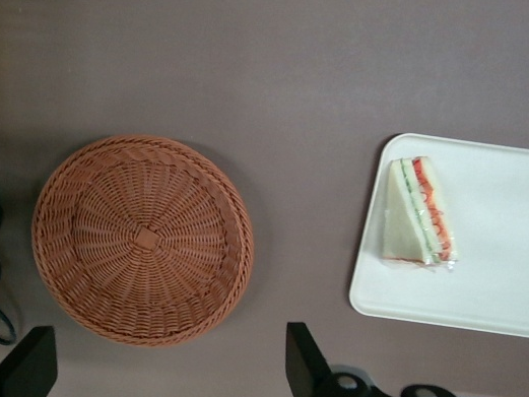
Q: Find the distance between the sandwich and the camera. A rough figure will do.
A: Approximately 19 in
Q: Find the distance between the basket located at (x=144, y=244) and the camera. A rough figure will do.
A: Approximately 22 in
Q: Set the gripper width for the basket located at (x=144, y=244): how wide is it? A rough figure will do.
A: Approximately 11 in
